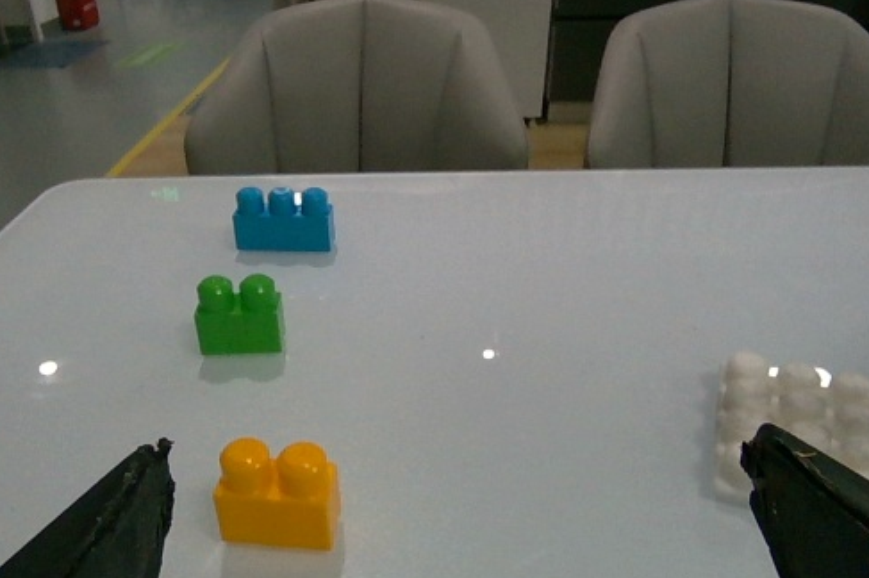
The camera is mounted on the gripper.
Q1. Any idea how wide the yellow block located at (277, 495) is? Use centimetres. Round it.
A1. 7

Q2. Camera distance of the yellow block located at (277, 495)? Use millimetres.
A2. 377

